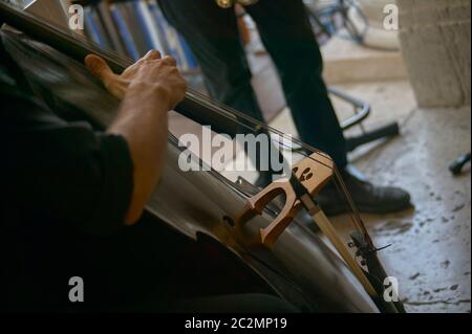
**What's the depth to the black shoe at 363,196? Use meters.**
2.92 meters

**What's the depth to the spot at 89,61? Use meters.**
1.71 meters

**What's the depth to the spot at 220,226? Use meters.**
1.69 meters

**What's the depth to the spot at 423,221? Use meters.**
2.80 meters

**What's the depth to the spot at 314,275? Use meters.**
1.73 meters

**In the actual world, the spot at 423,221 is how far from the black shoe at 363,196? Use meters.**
0.19 meters

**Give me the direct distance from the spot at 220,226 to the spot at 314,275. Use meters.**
0.17 meters

